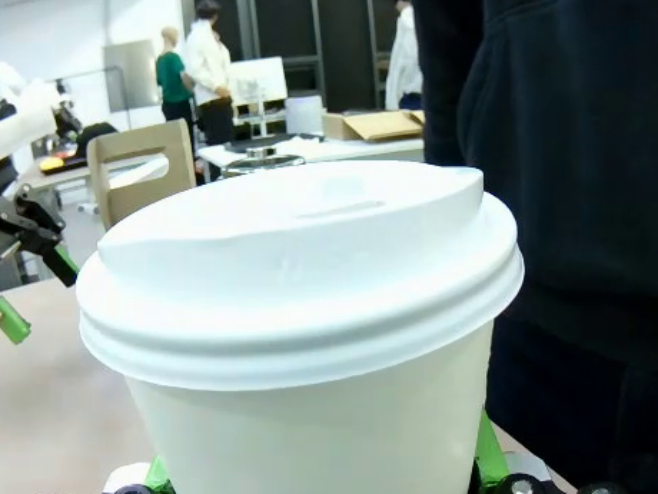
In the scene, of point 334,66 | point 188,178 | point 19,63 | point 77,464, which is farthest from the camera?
point 334,66

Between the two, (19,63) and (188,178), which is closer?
(188,178)

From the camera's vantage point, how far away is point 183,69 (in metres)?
4.19

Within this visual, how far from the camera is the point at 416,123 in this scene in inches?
69.14

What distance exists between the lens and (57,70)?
5320 millimetres

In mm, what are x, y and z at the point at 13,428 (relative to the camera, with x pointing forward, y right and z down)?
(393, -287, 162)

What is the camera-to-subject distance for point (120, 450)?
367 millimetres

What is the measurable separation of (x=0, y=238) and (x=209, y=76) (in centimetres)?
391.5

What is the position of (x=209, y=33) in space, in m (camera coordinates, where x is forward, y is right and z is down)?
(3.976, -0.959, -1.763)

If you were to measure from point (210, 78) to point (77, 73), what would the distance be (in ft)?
8.41

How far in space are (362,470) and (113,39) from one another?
655.7cm

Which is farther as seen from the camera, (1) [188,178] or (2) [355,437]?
(1) [188,178]

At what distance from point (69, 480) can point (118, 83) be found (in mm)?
6140

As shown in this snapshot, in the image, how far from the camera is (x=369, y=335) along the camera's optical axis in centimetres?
6.8

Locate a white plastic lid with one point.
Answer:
[299,265]

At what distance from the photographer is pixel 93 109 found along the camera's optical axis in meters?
5.60

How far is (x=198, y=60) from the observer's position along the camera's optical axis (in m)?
3.94

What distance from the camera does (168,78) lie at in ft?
14.27
